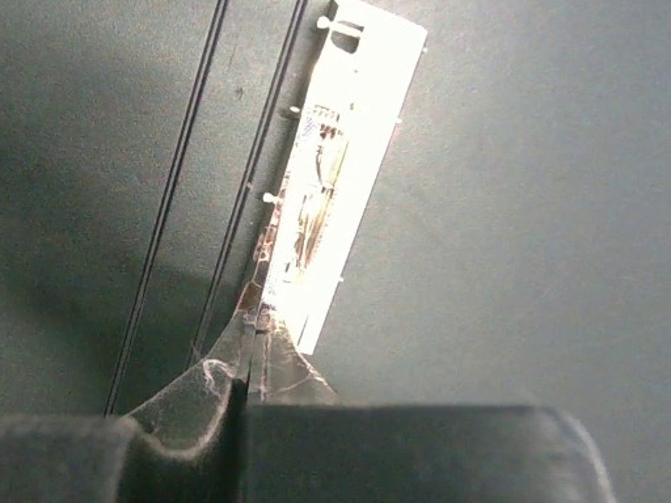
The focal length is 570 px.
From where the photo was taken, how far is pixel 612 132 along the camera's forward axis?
7.35 inches

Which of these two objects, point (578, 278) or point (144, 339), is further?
point (578, 278)

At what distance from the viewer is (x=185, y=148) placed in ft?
0.487

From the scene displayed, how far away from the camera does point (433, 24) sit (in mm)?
160

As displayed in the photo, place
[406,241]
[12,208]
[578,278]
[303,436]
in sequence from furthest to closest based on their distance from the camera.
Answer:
1. [578,278]
2. [406,241]
3. [12,208]
4. [303,436]

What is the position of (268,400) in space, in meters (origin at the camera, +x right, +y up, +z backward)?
(-0.010, -0.022, -0.084)

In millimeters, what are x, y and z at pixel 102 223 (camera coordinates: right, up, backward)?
(-62, 8, -147)

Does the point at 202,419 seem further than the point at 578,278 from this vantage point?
No

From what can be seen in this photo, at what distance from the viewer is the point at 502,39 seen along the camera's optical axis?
0.549 feet

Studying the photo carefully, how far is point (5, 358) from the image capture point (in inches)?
5.83

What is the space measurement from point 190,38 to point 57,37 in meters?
0.032

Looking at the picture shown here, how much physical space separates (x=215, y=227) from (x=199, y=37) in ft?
0.163

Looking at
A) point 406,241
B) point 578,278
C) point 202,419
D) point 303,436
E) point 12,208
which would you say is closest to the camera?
point 303,436

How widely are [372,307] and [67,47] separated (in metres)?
0.111

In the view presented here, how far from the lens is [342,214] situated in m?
0.161

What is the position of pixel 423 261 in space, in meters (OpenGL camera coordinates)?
(0.027, -0.003, -0.178)

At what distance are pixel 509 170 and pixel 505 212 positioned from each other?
1.3 cm

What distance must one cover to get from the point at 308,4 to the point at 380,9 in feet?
0.065

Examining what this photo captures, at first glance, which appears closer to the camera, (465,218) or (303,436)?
(303,436)

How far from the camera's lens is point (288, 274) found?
0.161 metres

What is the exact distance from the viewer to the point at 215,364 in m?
0.100

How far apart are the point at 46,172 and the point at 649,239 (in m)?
0.192

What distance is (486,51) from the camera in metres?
0.167
